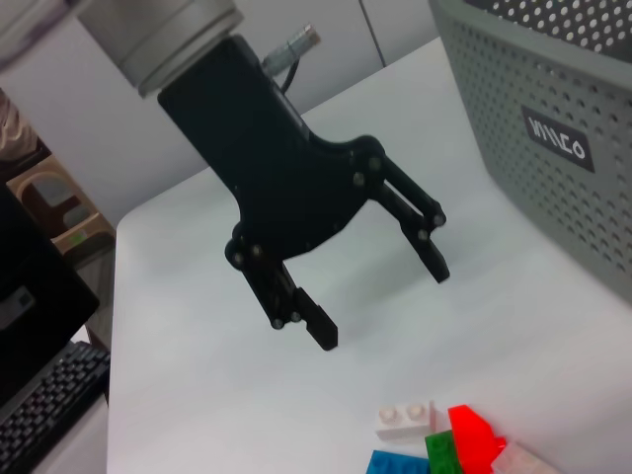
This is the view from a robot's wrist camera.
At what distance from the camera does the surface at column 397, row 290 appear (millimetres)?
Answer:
approx. 412mm
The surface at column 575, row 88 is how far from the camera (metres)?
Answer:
approx. 0.253m
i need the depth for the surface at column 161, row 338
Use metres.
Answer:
approx. 0.492m
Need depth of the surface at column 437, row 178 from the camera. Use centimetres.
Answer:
approx. 48.9cm
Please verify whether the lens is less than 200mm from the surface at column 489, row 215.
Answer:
no
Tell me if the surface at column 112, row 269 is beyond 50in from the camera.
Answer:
yes
